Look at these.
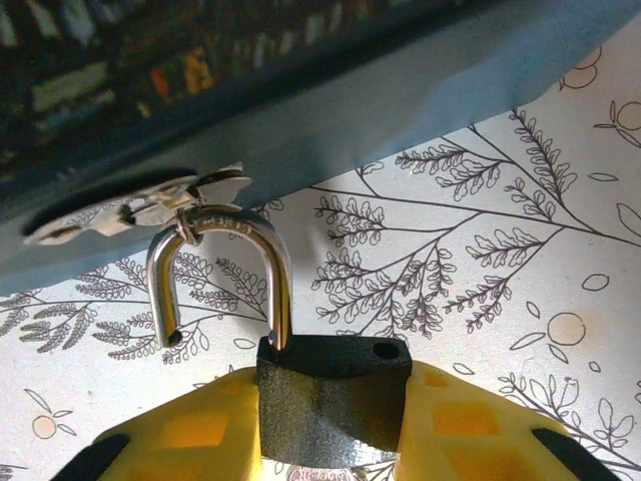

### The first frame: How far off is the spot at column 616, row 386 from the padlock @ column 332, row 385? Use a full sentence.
Measured in 3D, the distance from the padlock @ column 332, row 385 to the spot at column 616, row 386 is 7.6 cm.

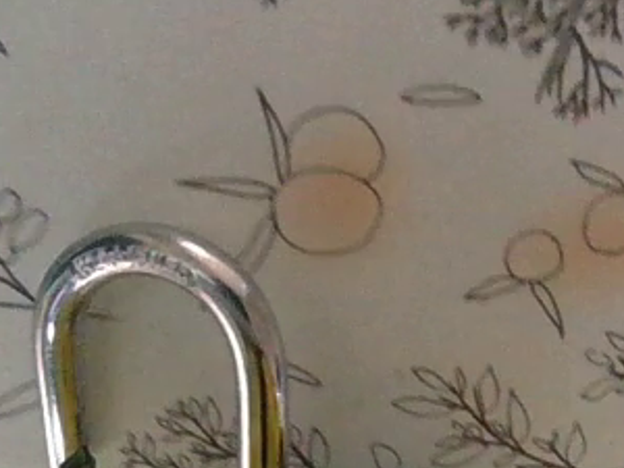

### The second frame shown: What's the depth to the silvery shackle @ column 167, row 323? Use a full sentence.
Relative to the camera, the silvery shackle @ column 167, row 323 sits at a depth of 8.5 cm.

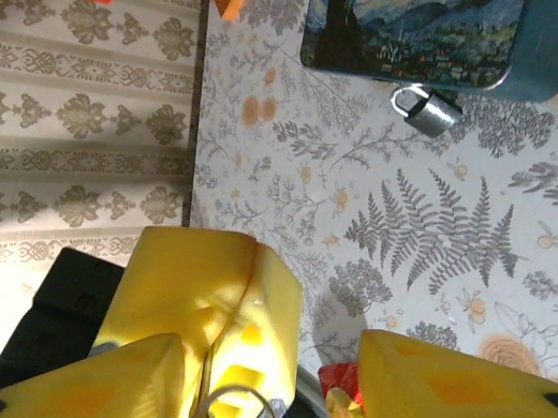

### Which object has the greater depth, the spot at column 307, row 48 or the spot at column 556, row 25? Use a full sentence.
From the camera's viewpoint, the farther of the spot at column 307, row 48 and the spot at column 556, row 25 is the spot at column 307, row 48.

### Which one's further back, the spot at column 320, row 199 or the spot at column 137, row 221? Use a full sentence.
Of the two, the spot at column 320, row 199 and the spot at column 137, row 221, the farther is the spot at column 137, row 221.

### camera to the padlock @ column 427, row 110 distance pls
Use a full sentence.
Looking through the camera, the padlock @ column 427, row 110 is about 30.6 cm away.

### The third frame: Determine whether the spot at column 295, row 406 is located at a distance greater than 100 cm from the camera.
no

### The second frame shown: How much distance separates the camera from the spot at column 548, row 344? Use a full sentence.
The camera is separated from the spot at column 548, row 344 by 8.8 cm.

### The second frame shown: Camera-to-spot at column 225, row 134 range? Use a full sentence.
Seen from the camera, the spot at column 225, row 134 lies at a depth of 8.2 cm.

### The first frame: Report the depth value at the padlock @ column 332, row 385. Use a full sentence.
From the lens, the padlock @ column 332, row 385 is about 7.7 cm away.

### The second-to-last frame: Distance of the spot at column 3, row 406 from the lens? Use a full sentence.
Seen from the camera, the spot at column 3, row 406 lies at a depth of 8.6 cm.

